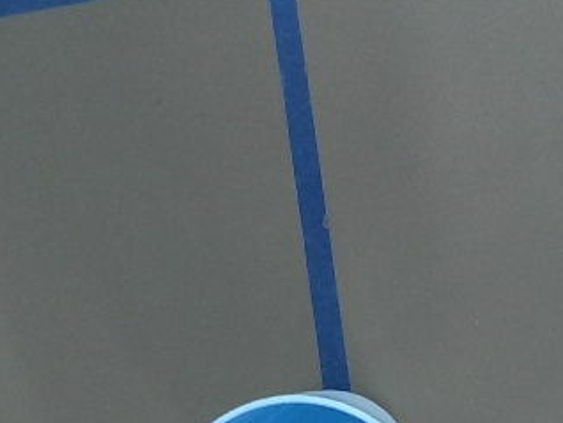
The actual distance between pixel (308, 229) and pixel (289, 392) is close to six centimetres.
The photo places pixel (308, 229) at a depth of thirty centimetres.
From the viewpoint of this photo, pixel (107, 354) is thirty-one centimetres away.
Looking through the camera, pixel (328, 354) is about thirty centimetres away.
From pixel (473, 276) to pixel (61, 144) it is sixteen centimetres.
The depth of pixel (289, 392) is thirty centimetres.
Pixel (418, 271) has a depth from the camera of twenty-nine centimetres.
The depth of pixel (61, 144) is thirty-two centimetres.
